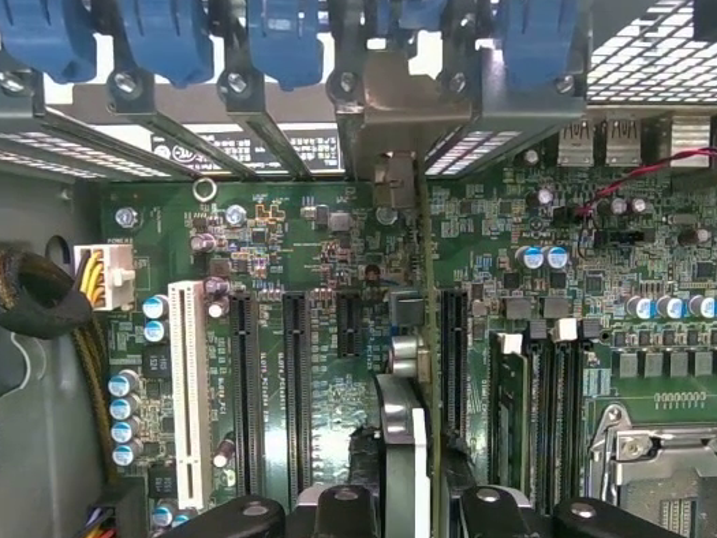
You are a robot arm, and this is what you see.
Report the depth value at point x=622, y=79. In centimeters, please. Answer: Approximately 14.9 cm
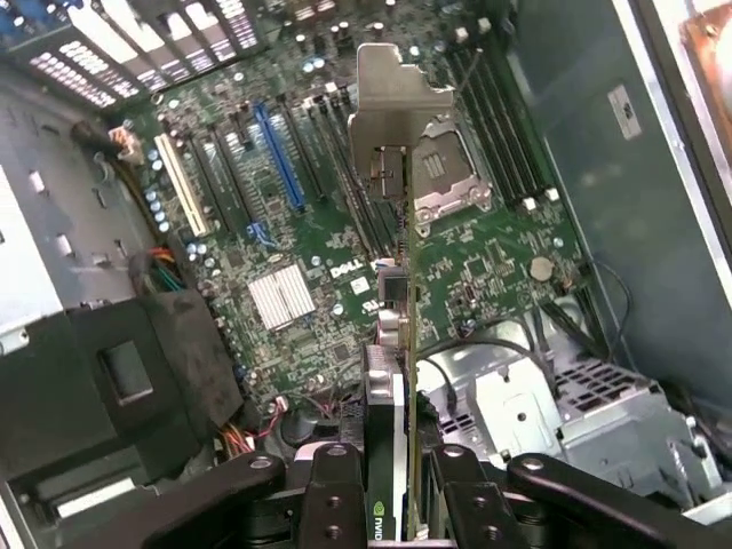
Report the depth value at point x=312, y=101. In centimeters, please. Answer: Approximately 35.3 cm
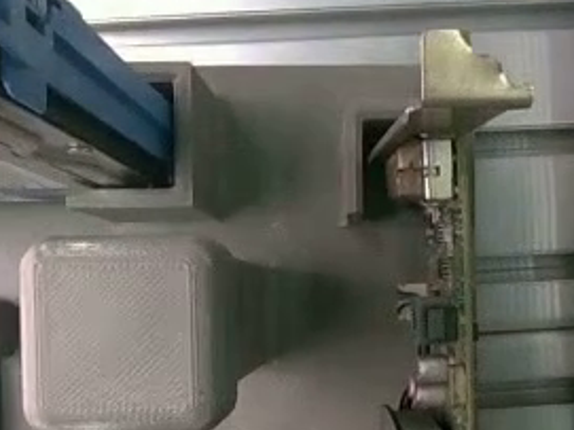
Report the depth value at point x=115, y=70. In centimeters, please. Answer: Approximately 18.8 cm
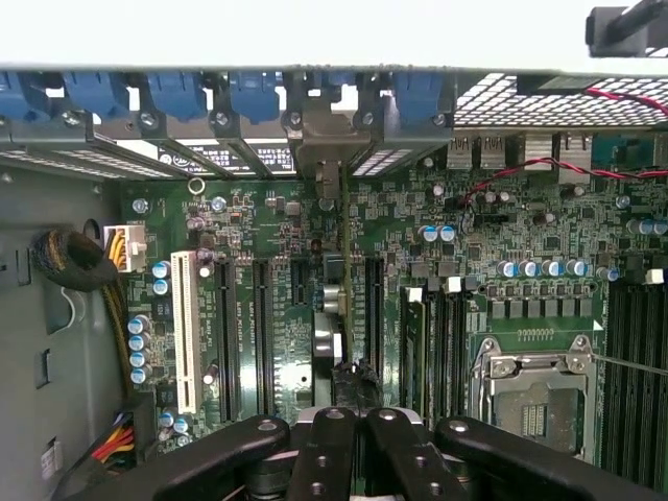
Report the depth value at point x=249, y=211. In centimeters, please. Answer: Approximately 22.4 cm
